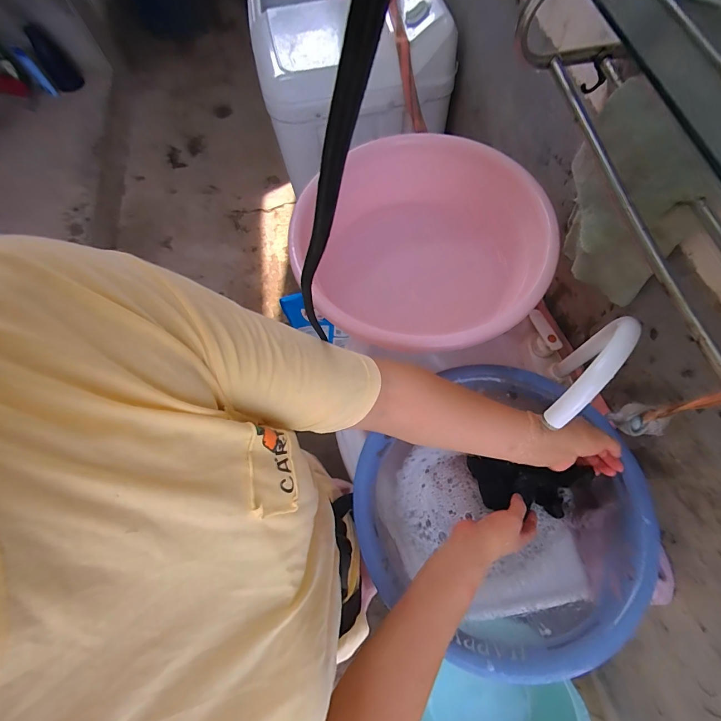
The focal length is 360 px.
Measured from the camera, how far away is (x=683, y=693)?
50.1cm

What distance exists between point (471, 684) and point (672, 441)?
2.660 ft

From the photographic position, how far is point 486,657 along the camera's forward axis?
0.382 meters

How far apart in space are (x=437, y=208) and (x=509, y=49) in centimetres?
30.3

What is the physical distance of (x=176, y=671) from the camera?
17.7 cm

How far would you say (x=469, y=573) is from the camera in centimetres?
38.5

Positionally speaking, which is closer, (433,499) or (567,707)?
(433,499)

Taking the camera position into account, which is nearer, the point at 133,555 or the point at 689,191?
the point at 133,555

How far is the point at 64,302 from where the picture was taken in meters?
0.166

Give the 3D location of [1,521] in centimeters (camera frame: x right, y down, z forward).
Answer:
(-12.9, 5.8, 13.5)

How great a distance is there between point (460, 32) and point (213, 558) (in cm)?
96.9

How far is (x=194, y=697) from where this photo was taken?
17.8 cm

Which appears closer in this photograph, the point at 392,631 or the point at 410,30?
the point at 392,631

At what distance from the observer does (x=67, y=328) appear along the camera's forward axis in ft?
0.538

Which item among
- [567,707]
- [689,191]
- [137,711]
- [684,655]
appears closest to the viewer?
[137,711]

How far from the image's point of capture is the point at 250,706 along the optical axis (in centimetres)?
19.4

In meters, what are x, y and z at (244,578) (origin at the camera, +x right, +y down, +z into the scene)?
(-0.068, 0.130, 0.218)

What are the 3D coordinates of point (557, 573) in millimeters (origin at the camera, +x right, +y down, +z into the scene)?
(280, 301, 500)

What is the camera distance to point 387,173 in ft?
2.165

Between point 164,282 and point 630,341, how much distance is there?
15.89 inches

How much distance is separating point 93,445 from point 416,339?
0.389 metres

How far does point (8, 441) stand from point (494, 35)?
2.952ft

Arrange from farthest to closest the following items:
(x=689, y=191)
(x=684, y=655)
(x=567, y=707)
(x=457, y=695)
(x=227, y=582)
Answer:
(x=457, y=695), (x=567, y=707), (x=684, y=655), (x=689, y=191), (x=227, y=582)
